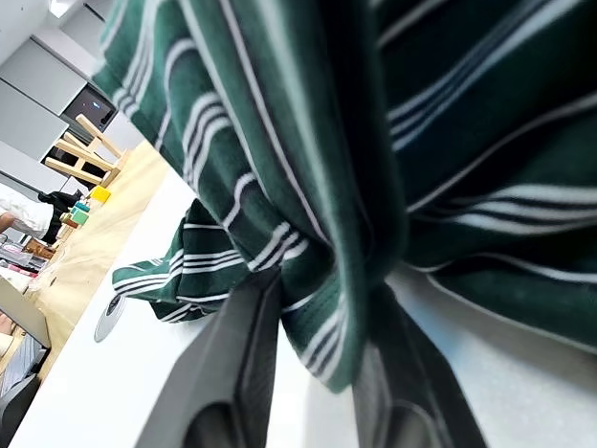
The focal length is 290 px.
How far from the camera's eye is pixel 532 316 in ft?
0.23

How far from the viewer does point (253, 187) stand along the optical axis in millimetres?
87

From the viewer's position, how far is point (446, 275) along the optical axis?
0.282 feet

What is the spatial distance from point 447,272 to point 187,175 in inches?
3.59

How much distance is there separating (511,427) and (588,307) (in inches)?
1.54

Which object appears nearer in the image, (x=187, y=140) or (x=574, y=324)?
(x=574, y=324)

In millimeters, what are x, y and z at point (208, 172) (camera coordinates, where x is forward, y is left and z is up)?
(94, 29, 16)

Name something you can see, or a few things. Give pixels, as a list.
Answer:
- T-shirt (373,168)

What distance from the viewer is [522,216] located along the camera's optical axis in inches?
2.62

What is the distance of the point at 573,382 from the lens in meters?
0.07

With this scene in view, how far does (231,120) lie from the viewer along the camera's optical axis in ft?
0.26

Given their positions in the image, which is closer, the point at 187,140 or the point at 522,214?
the point at 522,214

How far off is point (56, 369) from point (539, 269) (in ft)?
1.45

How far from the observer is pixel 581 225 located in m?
0.07

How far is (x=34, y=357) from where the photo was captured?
408mm

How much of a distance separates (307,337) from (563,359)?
0.232ft

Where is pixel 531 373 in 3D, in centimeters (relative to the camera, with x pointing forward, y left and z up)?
(7.8, -6.6, -4.2)
